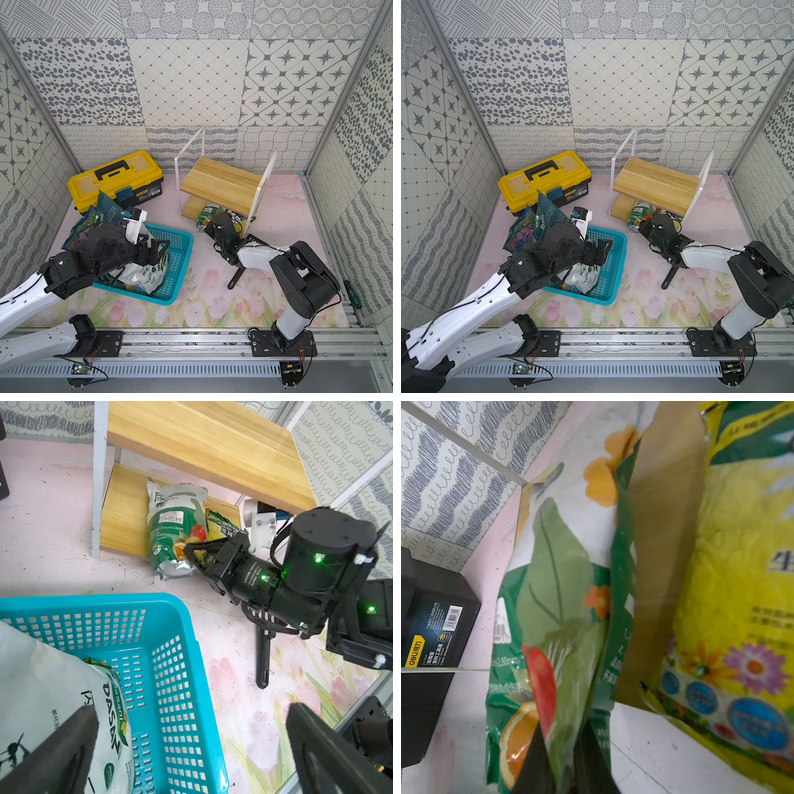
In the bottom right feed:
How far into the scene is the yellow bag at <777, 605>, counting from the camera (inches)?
Somewhere near 3.2 inches.

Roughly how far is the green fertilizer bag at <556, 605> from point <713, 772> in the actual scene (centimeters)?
Approximately 12.4 centimeters.

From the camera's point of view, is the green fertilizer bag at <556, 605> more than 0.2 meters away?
no

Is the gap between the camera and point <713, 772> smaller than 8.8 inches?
yes

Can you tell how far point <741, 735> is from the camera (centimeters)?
Maybe 8.2 centimeters.

